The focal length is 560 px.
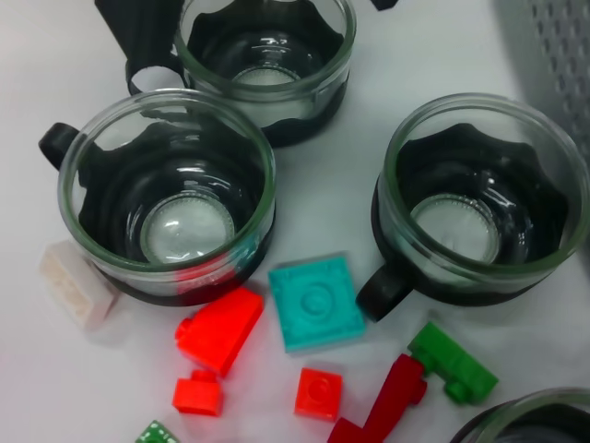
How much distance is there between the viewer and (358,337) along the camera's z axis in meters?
0.22

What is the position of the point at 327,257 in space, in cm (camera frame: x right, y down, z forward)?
(1.2, 1.4, 23.4)

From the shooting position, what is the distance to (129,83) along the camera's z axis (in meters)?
0.23

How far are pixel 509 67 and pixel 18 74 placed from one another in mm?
235

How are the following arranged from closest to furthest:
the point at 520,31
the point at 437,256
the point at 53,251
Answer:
the point at 437,256 < the point at 53,251 < the point at 520,31

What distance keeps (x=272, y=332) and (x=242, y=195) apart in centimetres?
5.8

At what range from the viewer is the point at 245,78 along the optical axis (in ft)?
0.89

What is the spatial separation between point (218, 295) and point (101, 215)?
0.176 ft

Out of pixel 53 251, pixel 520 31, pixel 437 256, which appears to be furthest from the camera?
pixel 520 31

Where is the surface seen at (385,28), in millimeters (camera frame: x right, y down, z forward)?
(44, -102, 292)

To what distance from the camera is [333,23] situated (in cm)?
24.8

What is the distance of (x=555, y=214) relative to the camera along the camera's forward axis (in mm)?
215

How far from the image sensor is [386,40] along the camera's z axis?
289mm

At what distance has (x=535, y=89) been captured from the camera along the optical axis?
24.7cm

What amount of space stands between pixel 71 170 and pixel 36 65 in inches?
4.24

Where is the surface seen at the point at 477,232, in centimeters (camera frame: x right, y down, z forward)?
(7.6, 0.3, 24.1)

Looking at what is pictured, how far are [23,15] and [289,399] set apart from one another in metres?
0.23

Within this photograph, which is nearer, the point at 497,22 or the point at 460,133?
the point at 460,133

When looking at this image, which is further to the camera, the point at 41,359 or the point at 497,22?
the point at 497,22

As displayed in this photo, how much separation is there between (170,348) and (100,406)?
0.102ft

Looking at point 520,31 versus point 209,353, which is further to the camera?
point 520,31

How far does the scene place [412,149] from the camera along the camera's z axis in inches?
8.72

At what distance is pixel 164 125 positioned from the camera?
0.22 meters
